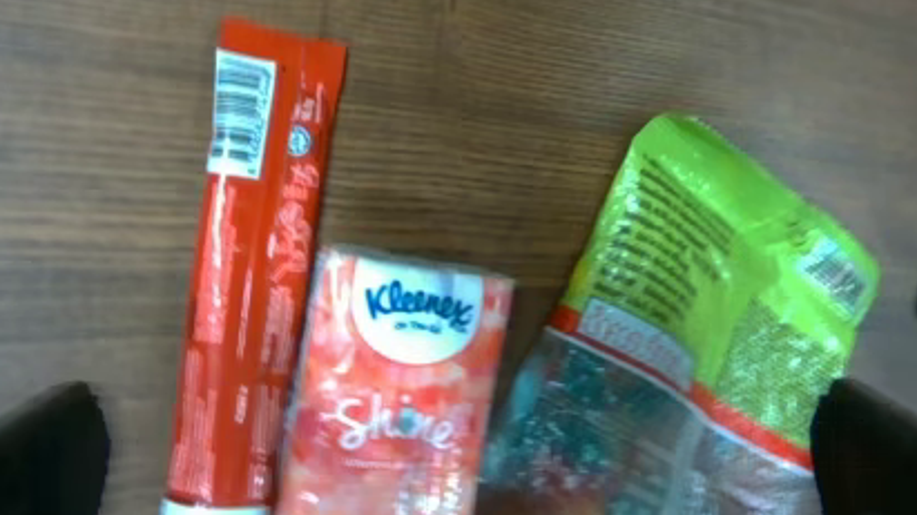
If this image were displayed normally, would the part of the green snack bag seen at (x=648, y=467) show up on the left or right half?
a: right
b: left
a
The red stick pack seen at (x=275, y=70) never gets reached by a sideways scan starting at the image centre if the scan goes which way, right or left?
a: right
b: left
a
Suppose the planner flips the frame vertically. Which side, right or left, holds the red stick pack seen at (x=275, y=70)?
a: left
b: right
a
